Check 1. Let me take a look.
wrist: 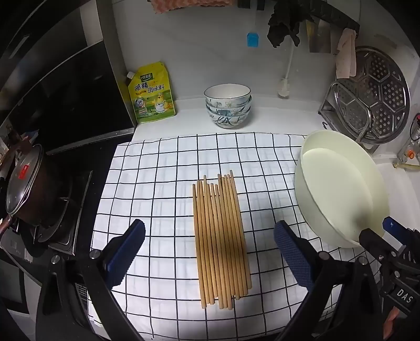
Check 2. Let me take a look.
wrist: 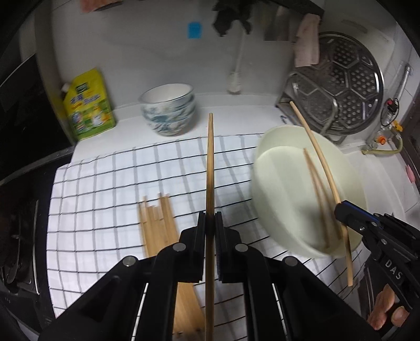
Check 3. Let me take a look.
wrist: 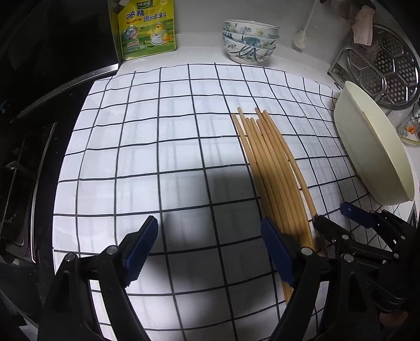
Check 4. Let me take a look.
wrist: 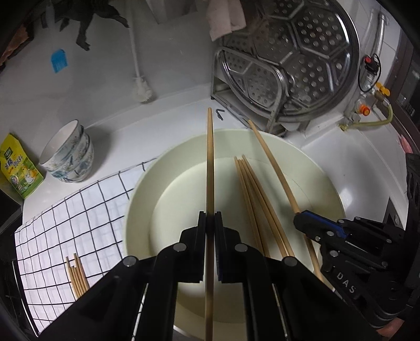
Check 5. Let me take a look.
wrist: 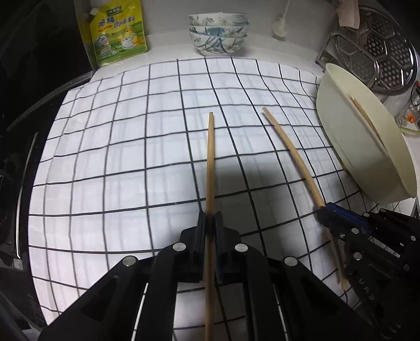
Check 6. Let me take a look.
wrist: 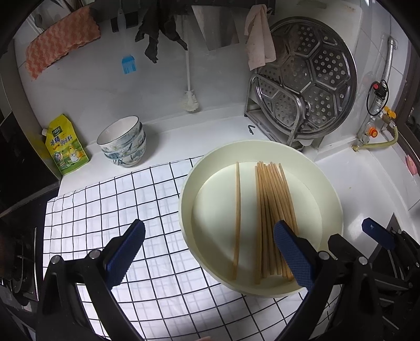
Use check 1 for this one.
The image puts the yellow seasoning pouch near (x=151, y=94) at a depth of 41.1 cm.
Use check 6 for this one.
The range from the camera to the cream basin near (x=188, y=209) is 27.1 cm.
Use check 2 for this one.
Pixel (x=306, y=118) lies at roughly 40.8 cm from the camera.
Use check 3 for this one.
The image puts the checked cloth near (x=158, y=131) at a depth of 17.9 cm.
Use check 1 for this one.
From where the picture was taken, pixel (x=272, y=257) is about 24.3 cm away.
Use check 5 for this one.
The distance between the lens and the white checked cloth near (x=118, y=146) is 15.9 cm.
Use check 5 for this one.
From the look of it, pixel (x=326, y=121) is 18.1 cm from the camera.
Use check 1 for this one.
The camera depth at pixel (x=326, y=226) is 20.4 cm.
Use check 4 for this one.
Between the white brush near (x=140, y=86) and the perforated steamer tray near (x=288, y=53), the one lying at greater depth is the white brush.
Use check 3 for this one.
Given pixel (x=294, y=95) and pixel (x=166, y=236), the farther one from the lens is pixel (x=294, y=95).
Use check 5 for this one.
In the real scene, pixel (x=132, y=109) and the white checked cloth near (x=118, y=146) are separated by 6.1 cm, point to point.
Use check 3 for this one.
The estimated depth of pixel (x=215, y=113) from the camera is 20.1 cm.
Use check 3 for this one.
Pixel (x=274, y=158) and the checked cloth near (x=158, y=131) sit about 14.1 cm from each other.
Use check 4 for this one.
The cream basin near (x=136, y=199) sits 17.9 cm from the camera.
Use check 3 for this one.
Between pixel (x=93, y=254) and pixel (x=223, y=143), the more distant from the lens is pixel (x=223, y=143).
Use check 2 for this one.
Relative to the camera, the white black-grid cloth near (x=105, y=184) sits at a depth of 27.5 cm.
